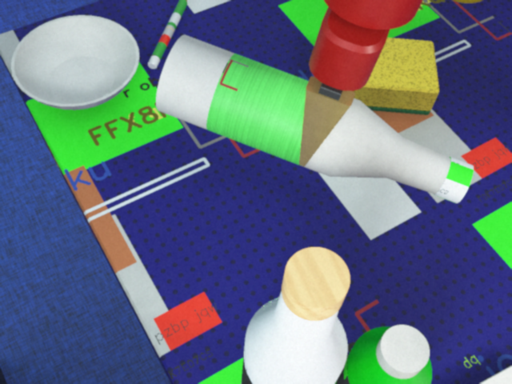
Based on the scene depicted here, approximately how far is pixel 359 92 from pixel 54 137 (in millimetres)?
305

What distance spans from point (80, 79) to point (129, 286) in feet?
0.79

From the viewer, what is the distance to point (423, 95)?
0.61 m

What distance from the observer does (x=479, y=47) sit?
2.273ft

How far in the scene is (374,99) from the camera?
2.032 ft

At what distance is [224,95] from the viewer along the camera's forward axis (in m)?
0.43

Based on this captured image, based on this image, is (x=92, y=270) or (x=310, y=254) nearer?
(x=310, y=254)

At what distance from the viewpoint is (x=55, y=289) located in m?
1.35

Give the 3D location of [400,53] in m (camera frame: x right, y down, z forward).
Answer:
(0.149, -0.143, 0.630)

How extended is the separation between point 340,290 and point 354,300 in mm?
255

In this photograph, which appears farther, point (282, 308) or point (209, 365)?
point (209, 365)

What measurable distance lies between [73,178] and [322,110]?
29.5 cm

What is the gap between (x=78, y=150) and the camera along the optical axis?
0.59 metres

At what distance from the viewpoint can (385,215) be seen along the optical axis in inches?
22.34

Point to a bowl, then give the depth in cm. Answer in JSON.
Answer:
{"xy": [75, 62], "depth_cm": 64.7}

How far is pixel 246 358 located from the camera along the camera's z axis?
14.09 inches

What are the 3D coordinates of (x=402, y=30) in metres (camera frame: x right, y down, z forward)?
(0.168, -0.186, 0.702)
